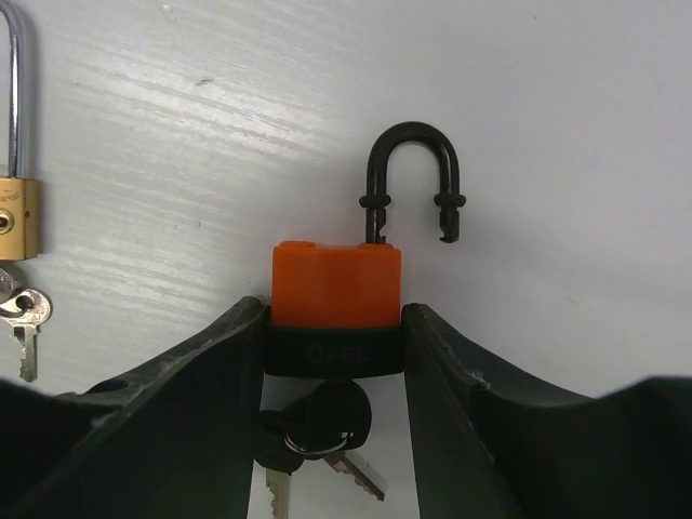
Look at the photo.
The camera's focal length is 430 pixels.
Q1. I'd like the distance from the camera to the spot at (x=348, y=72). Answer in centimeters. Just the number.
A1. 14.4

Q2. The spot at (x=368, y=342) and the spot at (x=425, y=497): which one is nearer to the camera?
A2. spot at (x=425, y=497)

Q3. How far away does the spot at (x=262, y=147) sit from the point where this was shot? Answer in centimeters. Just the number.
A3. 14.5

